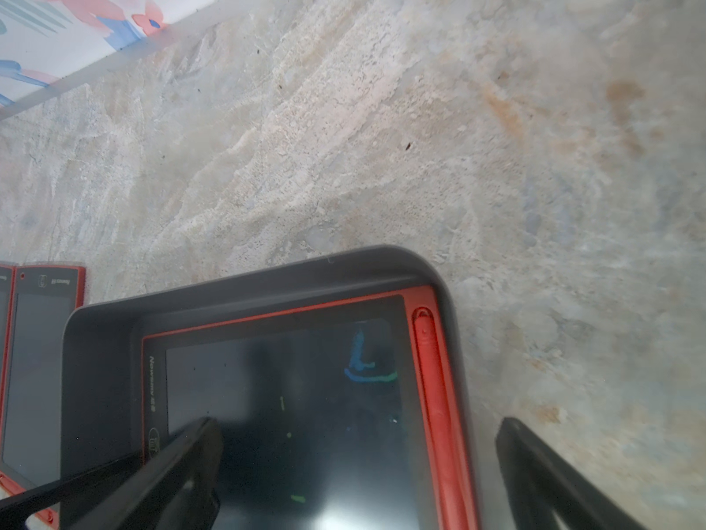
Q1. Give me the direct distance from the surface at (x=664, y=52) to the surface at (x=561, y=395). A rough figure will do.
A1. 14 cm

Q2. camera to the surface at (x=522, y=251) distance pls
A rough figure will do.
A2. 13 cm

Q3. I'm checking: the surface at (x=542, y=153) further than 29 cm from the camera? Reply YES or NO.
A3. NO

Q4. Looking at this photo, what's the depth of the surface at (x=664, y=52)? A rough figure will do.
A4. 11 cm

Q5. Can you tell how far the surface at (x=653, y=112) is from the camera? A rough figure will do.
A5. 12 cm

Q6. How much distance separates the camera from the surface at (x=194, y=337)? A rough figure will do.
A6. 21 cm

